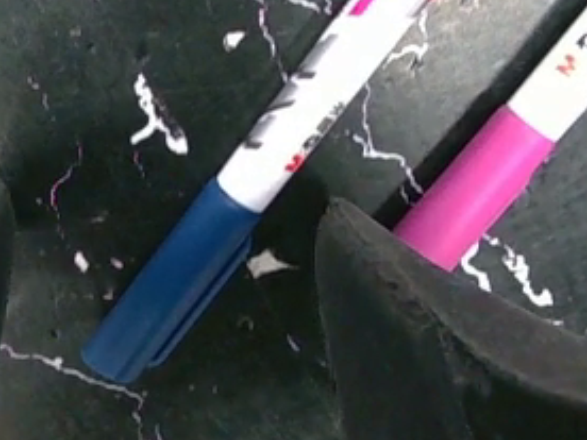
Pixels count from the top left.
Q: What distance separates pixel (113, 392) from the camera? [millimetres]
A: 166
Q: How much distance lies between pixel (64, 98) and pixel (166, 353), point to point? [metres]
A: 0.052
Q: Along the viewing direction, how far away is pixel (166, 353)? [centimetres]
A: 16.0
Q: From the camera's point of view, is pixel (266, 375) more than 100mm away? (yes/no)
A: Yes.
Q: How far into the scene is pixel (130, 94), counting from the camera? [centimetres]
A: 14.1
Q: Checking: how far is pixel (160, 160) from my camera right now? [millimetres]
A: 147
